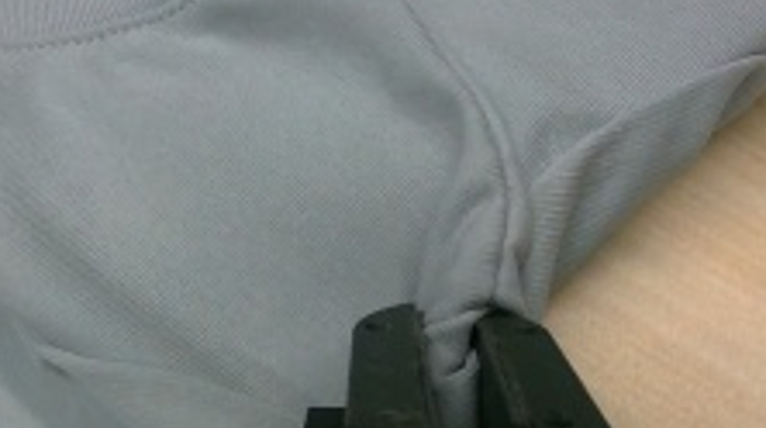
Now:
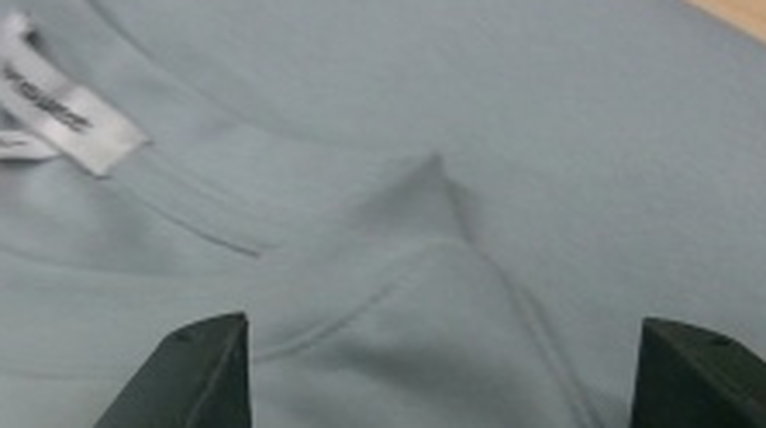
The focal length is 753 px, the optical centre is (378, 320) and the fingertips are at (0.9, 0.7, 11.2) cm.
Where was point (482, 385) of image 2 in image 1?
[338, 18]
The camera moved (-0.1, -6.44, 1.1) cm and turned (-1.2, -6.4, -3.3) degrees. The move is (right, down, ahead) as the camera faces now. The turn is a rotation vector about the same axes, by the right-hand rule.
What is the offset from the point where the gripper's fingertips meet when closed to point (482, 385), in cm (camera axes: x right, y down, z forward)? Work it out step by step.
Match in image 1: (338, 18)
Lens distortion: small
With the camera's turn undone = (338, 18) rotated by (1.2, 6.4, 3.3) degrees = (440, 0)
Parallax in y = 0 - 385 = -385 px
Pixels from centre = 0 - 320 = -320 px
Depth = (focal length * move down - pixels from centre * move ahead) / parallax = (753 * (-6.44) - (-320) * 1.1) / (-385) = (-4849.32 - (-352)) / (-385) = -4497.32 / (-385) = 11.7 cm
Right of the camera = (x - centre x) * depth / focal length = (482 - 378) * 11.7 / 753 = 1.6 cm
Down from the camera = (y - centre y) * depth / focal length = (385 - 320) * 11.7 / 753 = 1.0 cm
Offset = (right, down, depth) - fingertips = (1.6, 1.0, 11.7) - (0.9, 0.7, 11.2) = (0.7, 0.3, 0.5) cm
Would the fingertips close on that exact spot? yes
